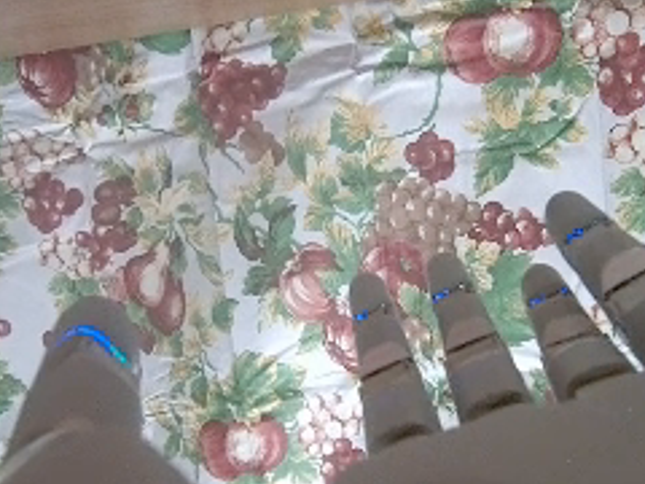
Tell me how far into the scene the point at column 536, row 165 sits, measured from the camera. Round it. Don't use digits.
fifty-two centimetres
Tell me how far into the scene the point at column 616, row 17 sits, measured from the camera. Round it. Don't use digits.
forty-nine centimetres
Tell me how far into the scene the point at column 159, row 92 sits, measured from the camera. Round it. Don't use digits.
sixty-one centimetres
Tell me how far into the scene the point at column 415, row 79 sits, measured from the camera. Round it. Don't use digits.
fifty-four centimetres
